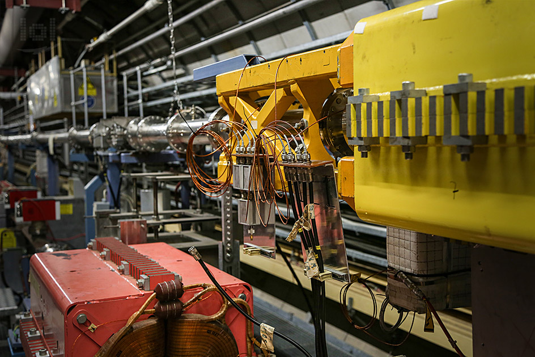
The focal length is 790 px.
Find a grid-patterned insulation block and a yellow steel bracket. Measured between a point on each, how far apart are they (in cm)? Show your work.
Grid-patterned insulation block: pixel (428, 270), depth ≈ 225.1 cm
Yellow steel bracket: pixel (287, 95), depth ≈ 237.1 cm
Offset in the image plane ≈ 64.7 cm
Depth offset = 237.1 − 225.1 = 12.0 cm
Straight-line distance = √(offset in the image plane² + depth offset²) = √(64.7² + 12.0²) = 65.8 cm
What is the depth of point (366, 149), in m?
1.91
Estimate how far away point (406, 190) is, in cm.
184.6
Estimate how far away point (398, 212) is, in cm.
186.3
